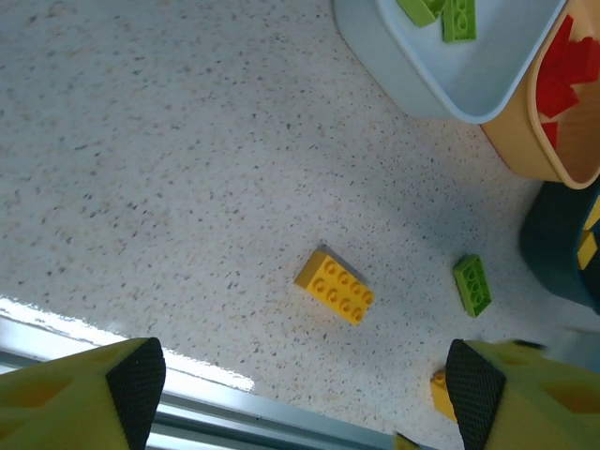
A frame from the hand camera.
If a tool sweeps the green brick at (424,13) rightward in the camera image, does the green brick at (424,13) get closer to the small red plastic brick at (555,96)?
yes
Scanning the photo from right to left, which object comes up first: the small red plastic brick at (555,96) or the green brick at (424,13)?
the small red plastic brick
